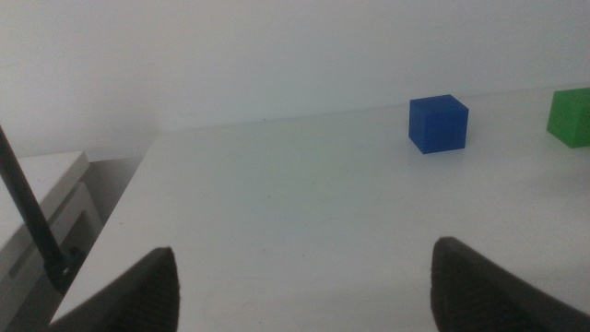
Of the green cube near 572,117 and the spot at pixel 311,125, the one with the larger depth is the spot at pixel 311,125.
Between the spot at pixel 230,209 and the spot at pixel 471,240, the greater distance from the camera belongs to the spot at pixel 230,209.
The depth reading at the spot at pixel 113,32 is 58 cm.
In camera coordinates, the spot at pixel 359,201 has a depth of 44 cm.
